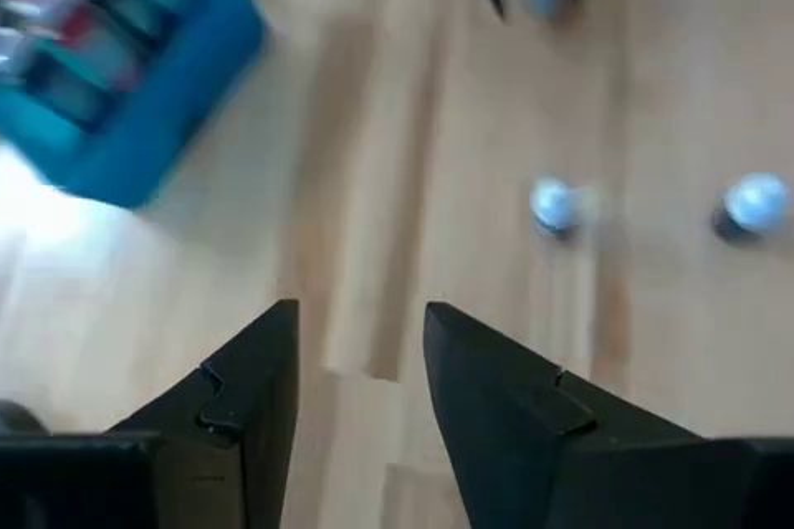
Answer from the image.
Would a move to the left bring the gripper in line with the white cap at pixel 760,195? (yes/no)
No
What is the remaining forward travel for the fingers to reach the white cap at pixel 760,195?
11.1 cm
